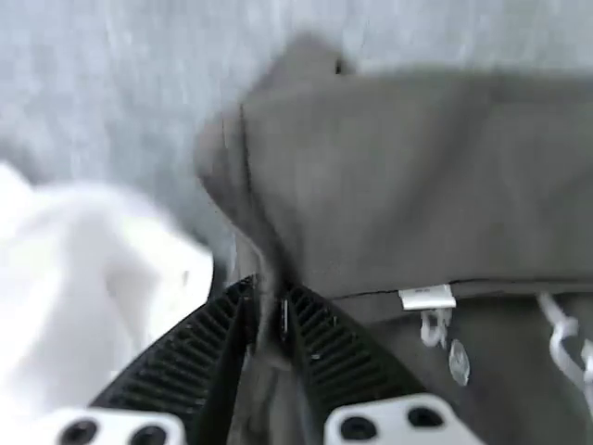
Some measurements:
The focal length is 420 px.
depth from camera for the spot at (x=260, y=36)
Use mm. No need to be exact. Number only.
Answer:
159
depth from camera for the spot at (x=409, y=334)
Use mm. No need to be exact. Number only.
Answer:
148
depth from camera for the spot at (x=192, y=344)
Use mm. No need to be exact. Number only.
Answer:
97
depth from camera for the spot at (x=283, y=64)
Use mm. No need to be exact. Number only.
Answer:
155
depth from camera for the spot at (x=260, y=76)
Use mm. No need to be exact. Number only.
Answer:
157
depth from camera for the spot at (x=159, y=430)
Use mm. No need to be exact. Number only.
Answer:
71
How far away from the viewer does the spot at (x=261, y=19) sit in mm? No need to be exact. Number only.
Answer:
158
